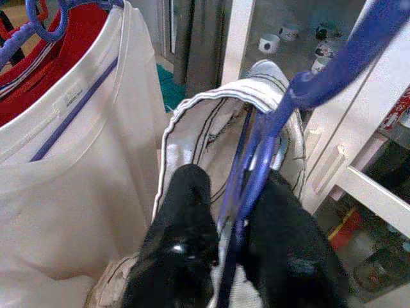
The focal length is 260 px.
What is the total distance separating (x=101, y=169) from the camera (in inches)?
11.90

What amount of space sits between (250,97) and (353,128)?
1.716 ft

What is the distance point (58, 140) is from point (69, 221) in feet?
0.28

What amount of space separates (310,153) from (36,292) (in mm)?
585

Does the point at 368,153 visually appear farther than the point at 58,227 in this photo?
Yes

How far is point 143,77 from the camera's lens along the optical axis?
1.216ft

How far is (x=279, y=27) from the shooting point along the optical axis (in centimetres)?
72.1

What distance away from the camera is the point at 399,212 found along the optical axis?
1.747ft

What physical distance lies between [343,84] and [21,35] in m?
0.21

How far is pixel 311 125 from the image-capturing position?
605 millimetres

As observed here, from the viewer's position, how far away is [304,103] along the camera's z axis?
62mm

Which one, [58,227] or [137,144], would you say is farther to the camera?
[137,144]

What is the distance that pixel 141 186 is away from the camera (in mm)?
419

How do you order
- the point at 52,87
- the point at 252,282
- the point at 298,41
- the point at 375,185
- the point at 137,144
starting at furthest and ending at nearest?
1. the point at 298,41
2. the point at 375,185
3. the point at 137,144
4. the point at 52,87
5. the point at 252,282

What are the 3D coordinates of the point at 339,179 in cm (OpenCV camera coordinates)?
(31.1, 6.3, 60.5)

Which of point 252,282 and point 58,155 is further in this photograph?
point 58,155

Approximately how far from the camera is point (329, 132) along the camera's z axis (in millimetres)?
577

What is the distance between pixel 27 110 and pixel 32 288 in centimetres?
15.2

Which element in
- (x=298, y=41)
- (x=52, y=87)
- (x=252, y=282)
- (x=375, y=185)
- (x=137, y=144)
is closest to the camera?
(x=252, y=282)

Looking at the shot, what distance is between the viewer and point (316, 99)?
0.06 m

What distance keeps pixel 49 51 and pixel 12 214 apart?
210 mm

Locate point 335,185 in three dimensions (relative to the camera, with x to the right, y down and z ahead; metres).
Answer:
(0.319, 0.083, 0.639)

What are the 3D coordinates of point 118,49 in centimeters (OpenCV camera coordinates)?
(-10.5, -12.3, 31.1)
